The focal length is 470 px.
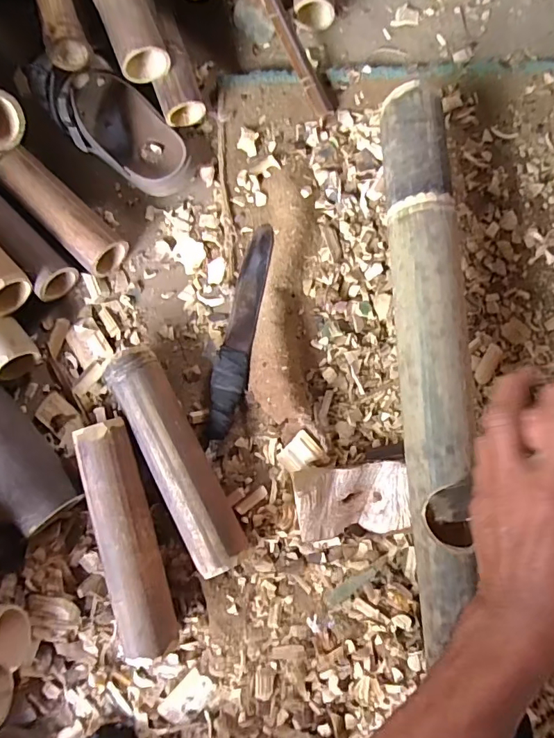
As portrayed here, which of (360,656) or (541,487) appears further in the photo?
(360,656)

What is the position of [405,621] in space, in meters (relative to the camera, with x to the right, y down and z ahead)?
(0.136, 0.268, 0.493)

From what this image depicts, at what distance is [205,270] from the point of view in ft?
1.83

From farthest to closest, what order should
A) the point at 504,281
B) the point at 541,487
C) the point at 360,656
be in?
the point at 504,281
the point at 360,656
the point at 541,487

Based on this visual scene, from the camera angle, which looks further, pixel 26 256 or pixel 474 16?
pixel 474 16

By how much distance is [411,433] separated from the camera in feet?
1.44

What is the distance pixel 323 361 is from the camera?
0.54m

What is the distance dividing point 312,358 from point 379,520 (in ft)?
0.62

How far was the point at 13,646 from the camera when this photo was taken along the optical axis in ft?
1.56

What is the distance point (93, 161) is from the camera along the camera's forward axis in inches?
23.31

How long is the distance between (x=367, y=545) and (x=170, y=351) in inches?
12.31

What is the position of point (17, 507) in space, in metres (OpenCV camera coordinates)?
(-0.260, 0.139, 0.466)

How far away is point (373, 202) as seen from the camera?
55.9cm

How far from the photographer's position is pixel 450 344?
0.43m

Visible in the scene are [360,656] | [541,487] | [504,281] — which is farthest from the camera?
[504,281]

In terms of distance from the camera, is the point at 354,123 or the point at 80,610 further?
the point at 354,123

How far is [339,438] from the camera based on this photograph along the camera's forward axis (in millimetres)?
521

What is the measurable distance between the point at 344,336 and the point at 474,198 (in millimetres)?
231

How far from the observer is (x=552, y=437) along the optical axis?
293 millimetres

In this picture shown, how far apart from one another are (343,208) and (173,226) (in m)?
0.21

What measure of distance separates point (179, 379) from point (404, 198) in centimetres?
31.4

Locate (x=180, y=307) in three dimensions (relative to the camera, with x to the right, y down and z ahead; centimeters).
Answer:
(-11.6, -7.3, 55.5)

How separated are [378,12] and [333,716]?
0.83 metres
